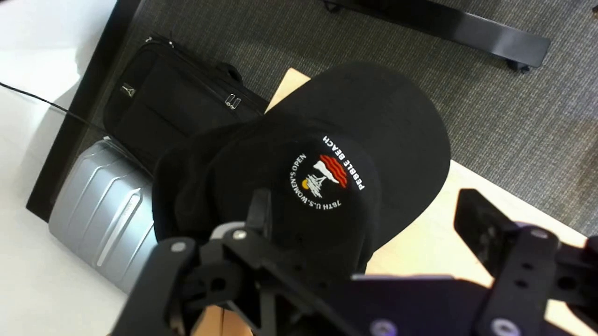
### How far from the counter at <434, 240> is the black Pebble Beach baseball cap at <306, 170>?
15.7 centimetres

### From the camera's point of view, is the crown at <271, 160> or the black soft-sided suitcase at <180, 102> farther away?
the black soft-sided suitcase

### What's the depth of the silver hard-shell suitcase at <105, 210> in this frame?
100.3 centimetres

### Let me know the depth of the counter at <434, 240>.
33.4 centimetres

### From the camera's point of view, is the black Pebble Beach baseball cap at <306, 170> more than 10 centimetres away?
yes

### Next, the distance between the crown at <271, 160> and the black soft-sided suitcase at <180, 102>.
74.2 centimetres

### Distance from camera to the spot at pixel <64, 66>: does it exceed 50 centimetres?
yes

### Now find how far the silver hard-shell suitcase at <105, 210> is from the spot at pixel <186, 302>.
106.2 centimetres

